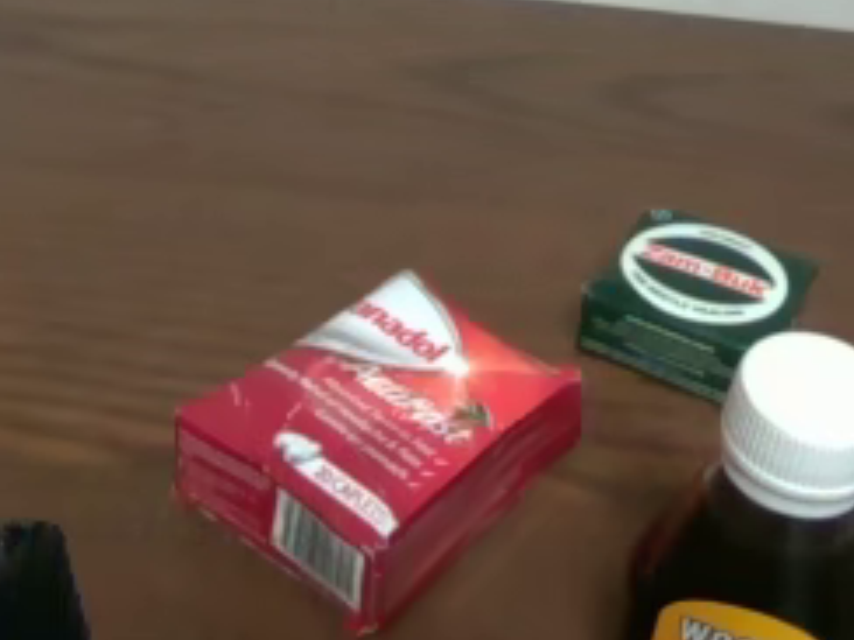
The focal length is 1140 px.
Input: Would the NumPy slice img[:, :img.shape[1] // 2] include the dark bottle seen at (747,638)?
Output: No.
Input: After a horizontal flip (left swapped with right), which half of the image would the white cap seen at (810,407) be in, right or left?
Output: Left.
Input: If the camera pans steadily, which direction, left or right, makes the white cap seen at (810,407) drop out of view soonest?
Output: Left.
Input: To fill a windowsill from end to end, which would you need a smaller number of, the white cap seen at (810,407) or the red box seen at (358,452)?
Output: The red box.
